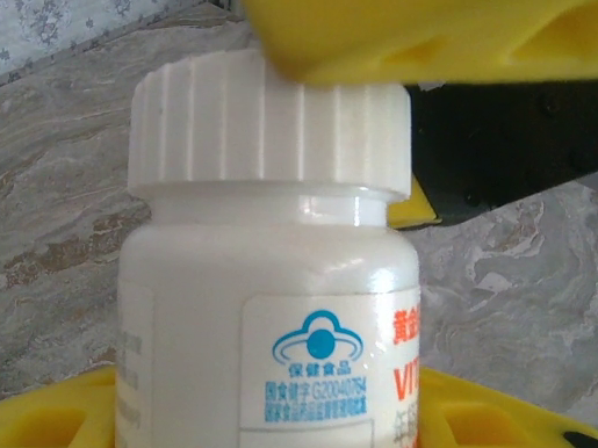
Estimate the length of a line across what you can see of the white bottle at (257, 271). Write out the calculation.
Real size ~ 4.0 cm
Edge pixels: (120, 270), (417, 274)
Size in the image = sqrt((417 - 120)**2 + (274 - 270)**2) = 297 px
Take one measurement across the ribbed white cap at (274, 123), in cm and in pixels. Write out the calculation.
Real size ~ 3.8 cm
Edge pixels: (132, 122), (409, 124)
Size in the image = sqrt((409 - 132)**2 + (124 - 122)**2) = 277 px
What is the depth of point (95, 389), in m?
0.076
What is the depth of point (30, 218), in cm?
36.0
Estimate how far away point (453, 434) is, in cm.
6.4
